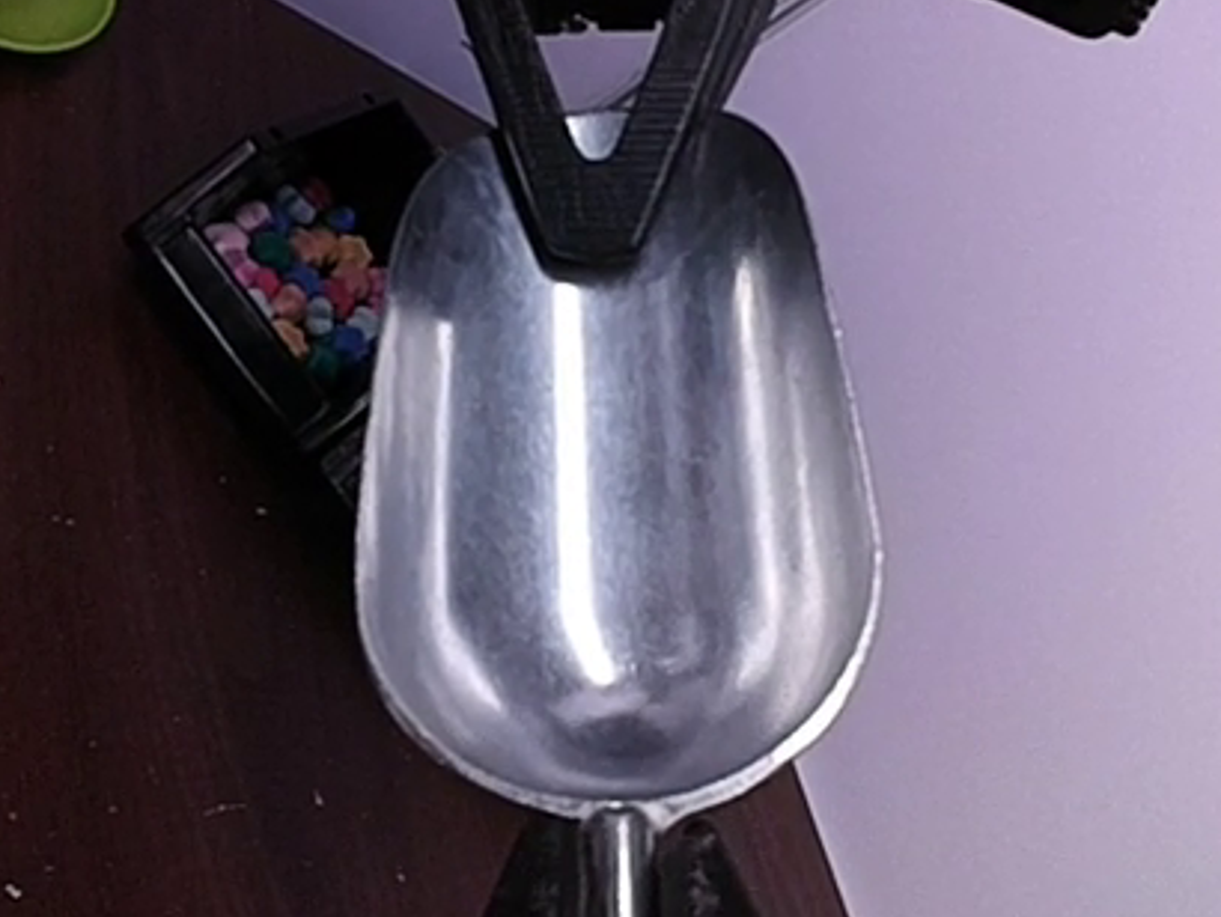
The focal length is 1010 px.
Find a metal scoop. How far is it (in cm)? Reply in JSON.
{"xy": [614, 573], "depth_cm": 12.6}
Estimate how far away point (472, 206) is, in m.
0.155
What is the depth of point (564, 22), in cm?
19.1
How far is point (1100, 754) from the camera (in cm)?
57.0
